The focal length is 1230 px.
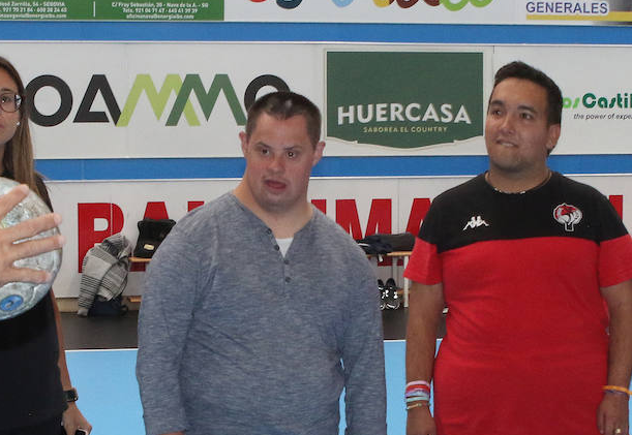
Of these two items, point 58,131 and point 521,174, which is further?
point 58,131

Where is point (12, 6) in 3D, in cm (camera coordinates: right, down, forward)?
(-305, -212, 1244)

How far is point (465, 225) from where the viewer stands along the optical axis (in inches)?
137

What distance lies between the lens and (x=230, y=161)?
1289 cm

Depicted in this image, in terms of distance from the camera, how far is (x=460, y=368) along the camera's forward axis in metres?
3.42

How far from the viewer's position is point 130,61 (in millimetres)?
12589

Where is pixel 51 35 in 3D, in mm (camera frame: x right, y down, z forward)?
(-2686, -1842, 12511)

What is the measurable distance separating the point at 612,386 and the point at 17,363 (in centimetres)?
162

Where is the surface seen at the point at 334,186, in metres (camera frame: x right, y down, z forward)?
(0.19, -0.32, 13.04)

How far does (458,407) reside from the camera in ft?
11.1

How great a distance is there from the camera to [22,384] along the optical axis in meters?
3.22

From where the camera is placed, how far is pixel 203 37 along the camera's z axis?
12793mm

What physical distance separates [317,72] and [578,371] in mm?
9870

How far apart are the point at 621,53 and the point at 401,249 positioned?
347 cm

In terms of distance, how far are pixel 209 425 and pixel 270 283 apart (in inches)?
15.7

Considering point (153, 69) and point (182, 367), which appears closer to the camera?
point (182, 367)

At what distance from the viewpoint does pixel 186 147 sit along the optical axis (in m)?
12.7

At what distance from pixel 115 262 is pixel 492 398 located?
9.08m

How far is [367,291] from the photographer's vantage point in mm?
3329

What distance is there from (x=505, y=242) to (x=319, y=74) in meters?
9.76

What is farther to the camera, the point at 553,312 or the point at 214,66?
the point at 214,66
